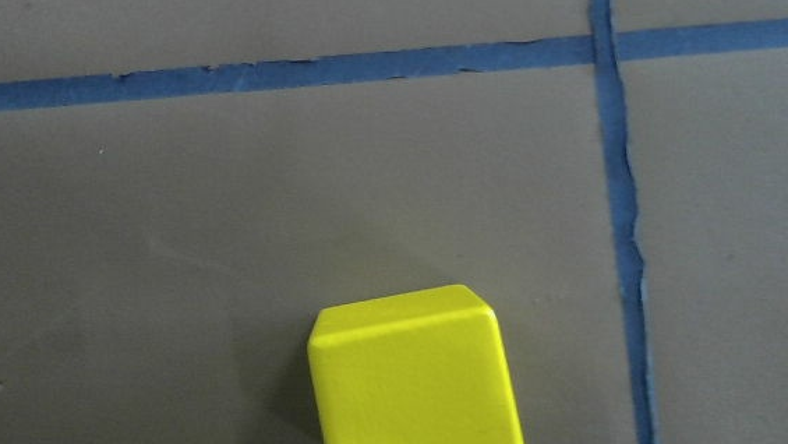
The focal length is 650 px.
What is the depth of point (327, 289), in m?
0.214
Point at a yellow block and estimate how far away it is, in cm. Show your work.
Pixel: (407, 367)
Edges: (321, 423), (511, 388)
Apparent size = √((511 − 321)² + (423 − 388)²) = 193 px
True size ≈ 4.9 cm
Distance = focal length × true size / apparent size = 650 × 4.9 / 193 = 16.5 cm
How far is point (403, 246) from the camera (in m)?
0.214
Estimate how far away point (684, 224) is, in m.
0.213
